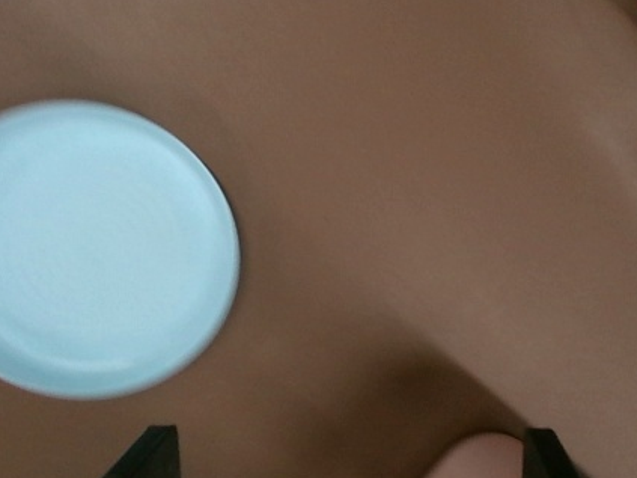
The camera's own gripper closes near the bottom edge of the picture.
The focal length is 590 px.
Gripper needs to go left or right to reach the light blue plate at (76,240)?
left

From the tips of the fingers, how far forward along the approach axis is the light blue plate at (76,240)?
214 millimetres

